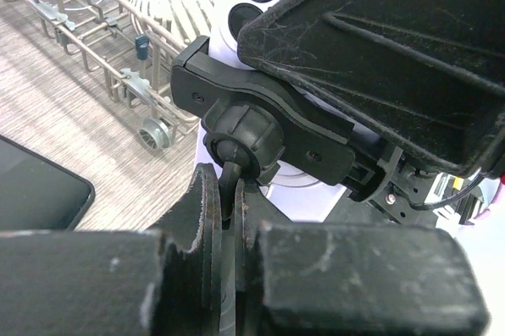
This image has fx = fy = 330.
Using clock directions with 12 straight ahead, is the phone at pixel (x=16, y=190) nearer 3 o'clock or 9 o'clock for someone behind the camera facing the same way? 9 o'clock
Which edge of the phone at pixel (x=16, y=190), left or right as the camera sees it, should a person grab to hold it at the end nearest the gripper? right
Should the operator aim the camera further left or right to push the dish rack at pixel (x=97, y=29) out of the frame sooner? right
